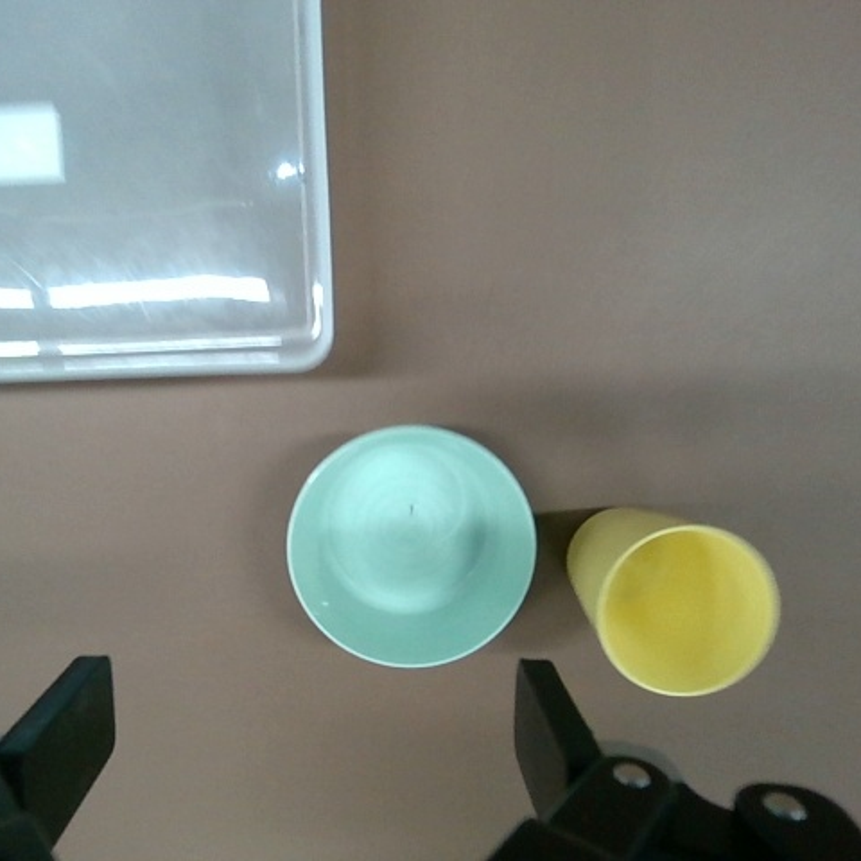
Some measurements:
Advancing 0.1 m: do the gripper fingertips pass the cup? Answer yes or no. No.
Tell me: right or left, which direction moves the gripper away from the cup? left
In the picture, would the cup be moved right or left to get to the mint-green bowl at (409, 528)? left
